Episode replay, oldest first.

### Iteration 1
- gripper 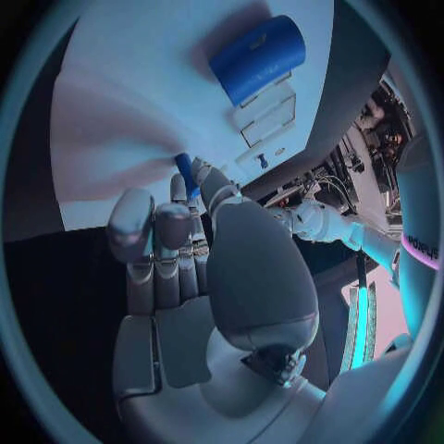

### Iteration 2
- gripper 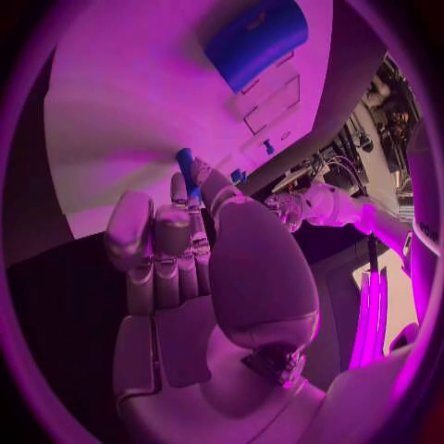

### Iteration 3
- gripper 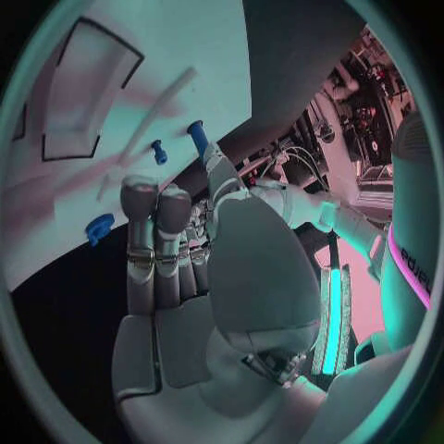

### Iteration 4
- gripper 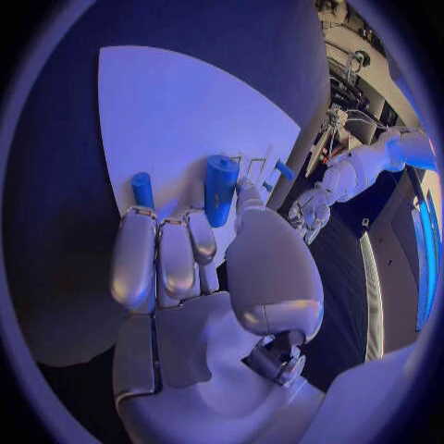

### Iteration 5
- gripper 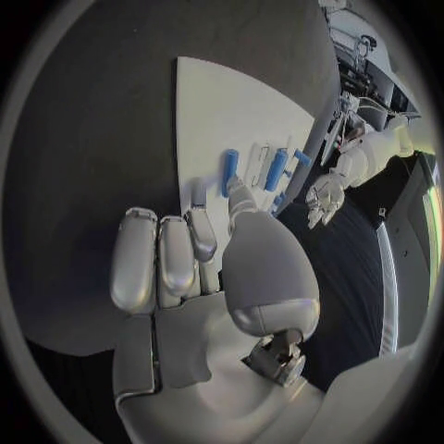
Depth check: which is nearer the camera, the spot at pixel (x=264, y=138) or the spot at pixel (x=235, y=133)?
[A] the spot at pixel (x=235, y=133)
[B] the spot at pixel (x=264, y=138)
A
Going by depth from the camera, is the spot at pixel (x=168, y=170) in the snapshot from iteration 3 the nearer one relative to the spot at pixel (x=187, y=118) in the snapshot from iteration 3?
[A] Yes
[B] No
B
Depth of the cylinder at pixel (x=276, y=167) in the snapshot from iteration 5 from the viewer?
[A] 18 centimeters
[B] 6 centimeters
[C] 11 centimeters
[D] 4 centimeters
A
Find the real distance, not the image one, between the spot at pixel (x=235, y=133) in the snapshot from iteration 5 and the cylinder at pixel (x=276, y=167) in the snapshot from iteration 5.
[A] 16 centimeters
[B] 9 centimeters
B
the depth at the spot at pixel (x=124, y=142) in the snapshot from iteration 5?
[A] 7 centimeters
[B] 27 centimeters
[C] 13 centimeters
A
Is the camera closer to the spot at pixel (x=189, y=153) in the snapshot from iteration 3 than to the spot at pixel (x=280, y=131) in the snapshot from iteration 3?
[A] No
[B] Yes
B
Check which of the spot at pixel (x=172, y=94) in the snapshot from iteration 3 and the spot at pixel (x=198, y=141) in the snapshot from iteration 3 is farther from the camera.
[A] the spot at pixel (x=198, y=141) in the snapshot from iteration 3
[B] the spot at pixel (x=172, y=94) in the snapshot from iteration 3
A
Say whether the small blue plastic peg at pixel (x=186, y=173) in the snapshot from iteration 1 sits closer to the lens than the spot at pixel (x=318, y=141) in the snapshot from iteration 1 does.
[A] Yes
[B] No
A
